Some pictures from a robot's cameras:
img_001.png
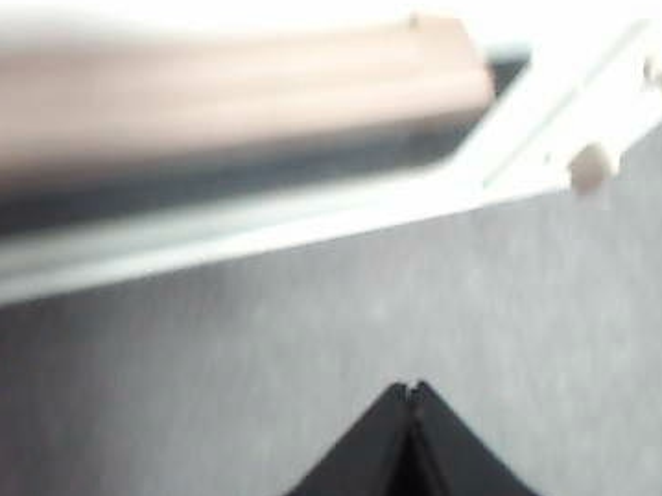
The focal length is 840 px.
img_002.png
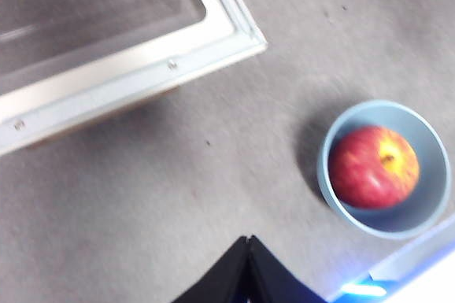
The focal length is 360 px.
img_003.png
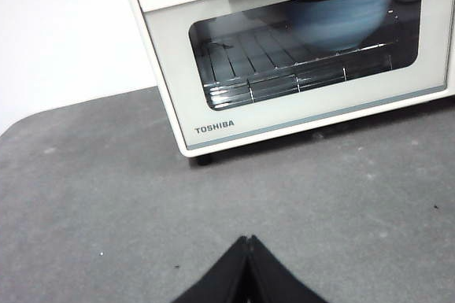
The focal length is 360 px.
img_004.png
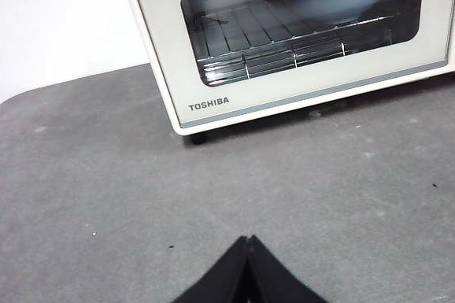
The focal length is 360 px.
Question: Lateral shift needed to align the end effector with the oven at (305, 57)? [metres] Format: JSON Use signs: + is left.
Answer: {"left_m": -0.06}

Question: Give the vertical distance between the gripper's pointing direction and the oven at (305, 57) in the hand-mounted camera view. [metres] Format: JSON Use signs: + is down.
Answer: {"down_m": -0.06}

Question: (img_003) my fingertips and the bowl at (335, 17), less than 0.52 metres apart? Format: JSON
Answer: {"answer": true}

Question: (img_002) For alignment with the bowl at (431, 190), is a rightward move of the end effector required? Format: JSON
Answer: {"answer": true}

